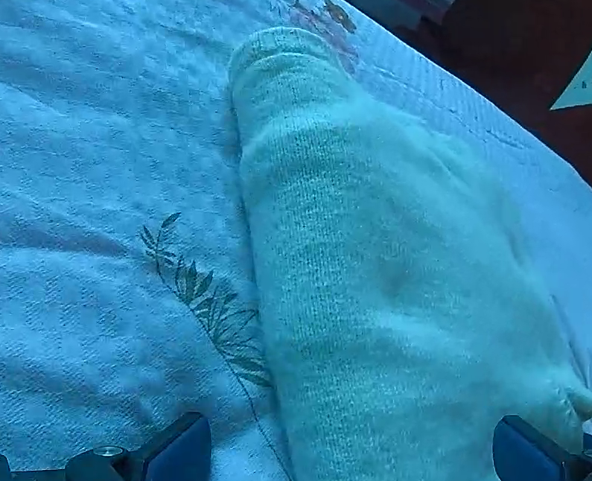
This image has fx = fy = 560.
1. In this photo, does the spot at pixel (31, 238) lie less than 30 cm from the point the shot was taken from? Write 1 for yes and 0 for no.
1
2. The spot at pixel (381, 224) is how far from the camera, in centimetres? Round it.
around 19 cm
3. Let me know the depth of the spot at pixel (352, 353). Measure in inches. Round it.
around 6 in
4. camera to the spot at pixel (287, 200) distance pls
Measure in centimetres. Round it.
around 19 cm
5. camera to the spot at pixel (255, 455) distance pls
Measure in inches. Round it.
around 6 in
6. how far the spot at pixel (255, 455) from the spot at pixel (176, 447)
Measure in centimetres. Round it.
around 4 cm
